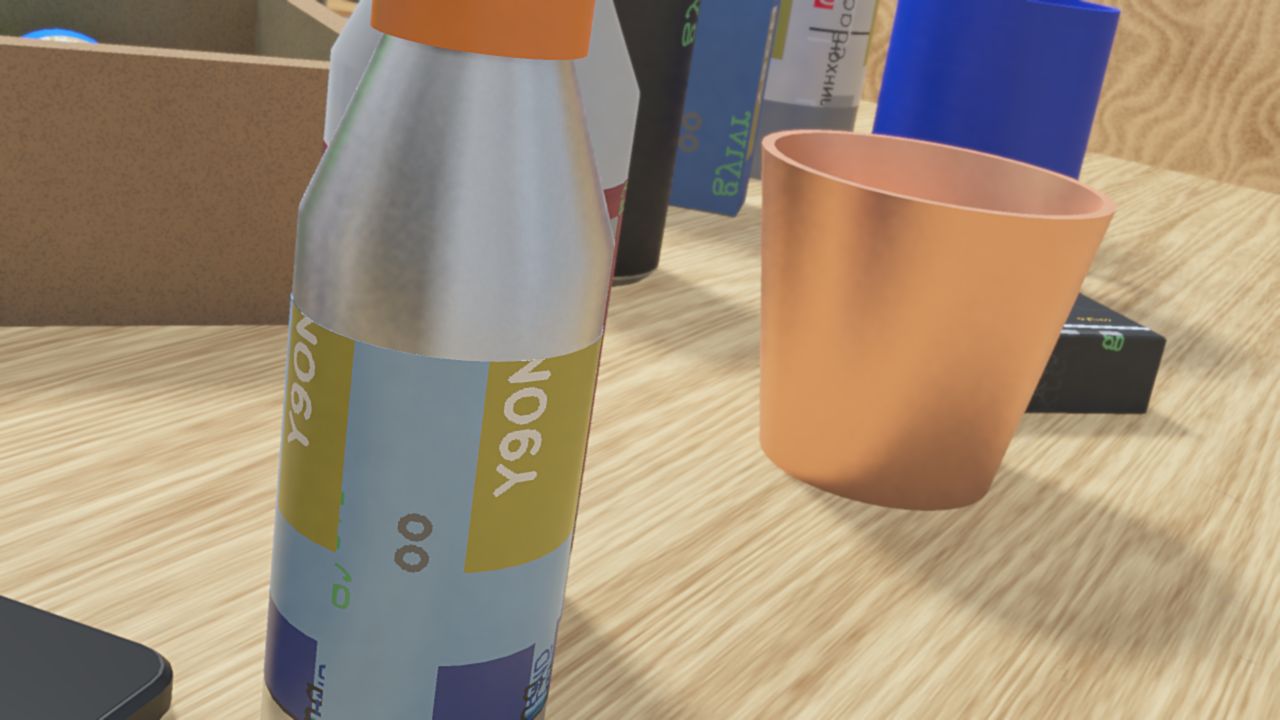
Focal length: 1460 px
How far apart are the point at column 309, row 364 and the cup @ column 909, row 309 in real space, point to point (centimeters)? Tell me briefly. Best guess: 17.5 cm.
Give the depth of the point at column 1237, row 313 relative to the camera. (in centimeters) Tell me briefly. Around 61.4 cm.
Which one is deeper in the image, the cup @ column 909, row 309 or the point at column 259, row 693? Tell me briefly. The cup @ column 909, row 309.
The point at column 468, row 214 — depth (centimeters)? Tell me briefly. Maybe 18.8 cm.
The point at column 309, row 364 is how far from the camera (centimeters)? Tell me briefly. I'd estimate 20.0 cm.
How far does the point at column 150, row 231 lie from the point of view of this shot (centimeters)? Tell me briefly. About 39.6 cm.
